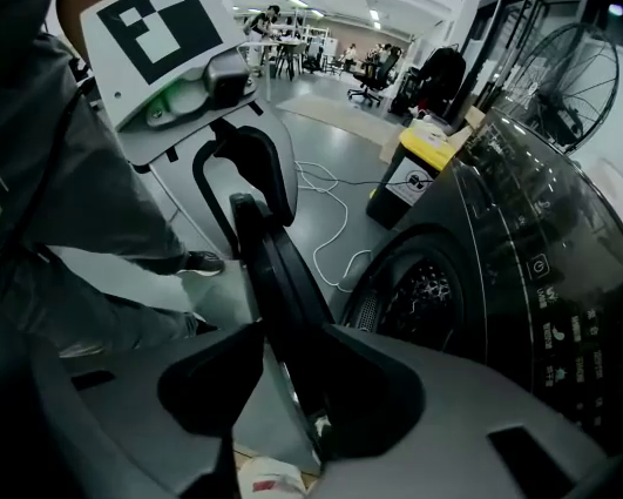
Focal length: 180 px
Can you see whether point <379, 142> or point <228, 182> is farther from the camera?
Point <379, 142>.
Camera distance of point <404, 249>?
~39.1 cm.
What's the depth to point <307, 153>?
~140.4 cm.
Point <394, 121> farther than point <203, 136> by?
~233.2 cm.
If you stretched a string from point <394, 121> straight to point <228, 182>, how long would it be?
~289.0 cm.
